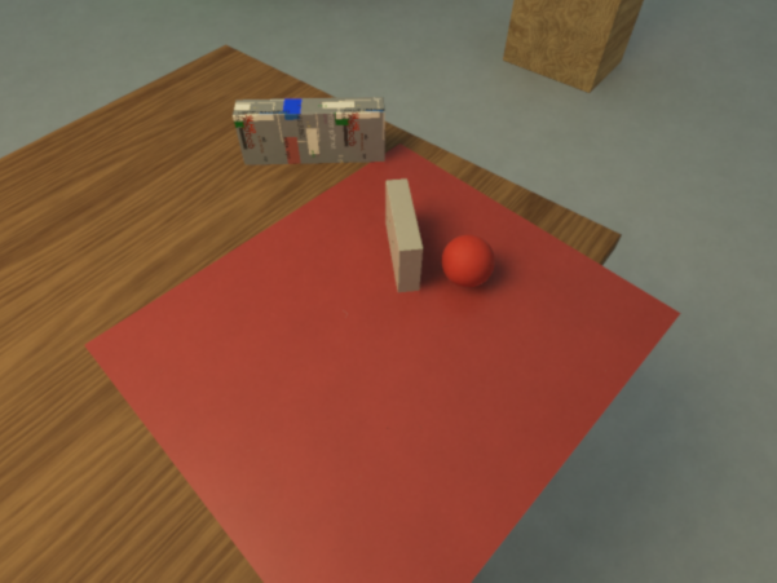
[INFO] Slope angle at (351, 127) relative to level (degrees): 90
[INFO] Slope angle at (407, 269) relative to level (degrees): 90
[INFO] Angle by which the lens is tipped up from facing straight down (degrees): 37
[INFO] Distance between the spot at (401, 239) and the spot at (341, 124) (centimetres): 22
